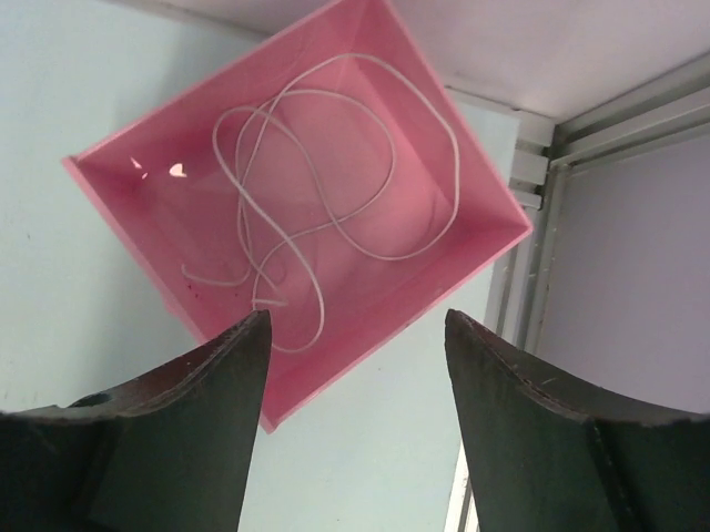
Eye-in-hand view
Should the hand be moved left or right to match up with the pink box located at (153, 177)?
left
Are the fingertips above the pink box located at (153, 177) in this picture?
no
